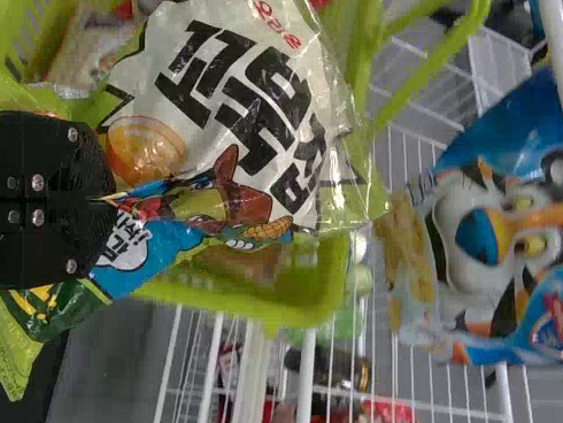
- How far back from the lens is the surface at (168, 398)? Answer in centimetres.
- 87.1 centimetres
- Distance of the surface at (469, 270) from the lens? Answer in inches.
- 16.1 inches
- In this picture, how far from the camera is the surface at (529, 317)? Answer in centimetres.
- 36.7 centimetres
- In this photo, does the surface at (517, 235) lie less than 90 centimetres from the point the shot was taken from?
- yes
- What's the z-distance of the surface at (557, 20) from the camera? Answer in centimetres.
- 26.4 centimetres
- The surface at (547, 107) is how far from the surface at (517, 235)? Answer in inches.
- 4.5 inches
